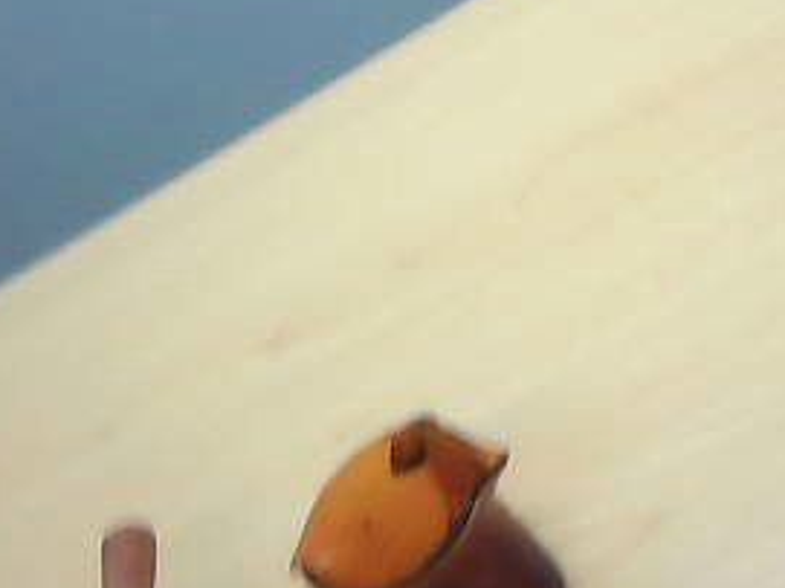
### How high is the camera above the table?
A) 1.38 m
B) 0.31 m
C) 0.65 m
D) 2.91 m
B

